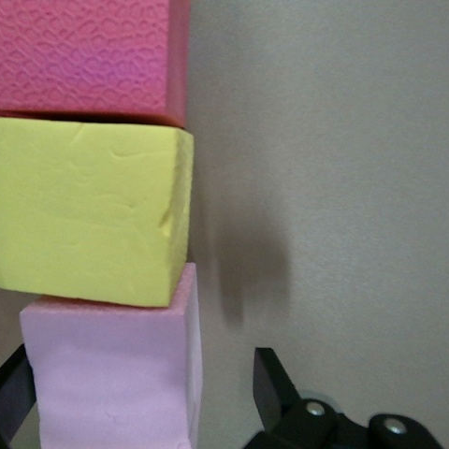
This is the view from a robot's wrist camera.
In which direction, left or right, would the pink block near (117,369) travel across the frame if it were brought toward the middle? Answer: right
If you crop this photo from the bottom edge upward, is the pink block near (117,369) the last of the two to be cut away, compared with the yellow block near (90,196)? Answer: no
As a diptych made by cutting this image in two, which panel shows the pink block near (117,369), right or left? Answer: left
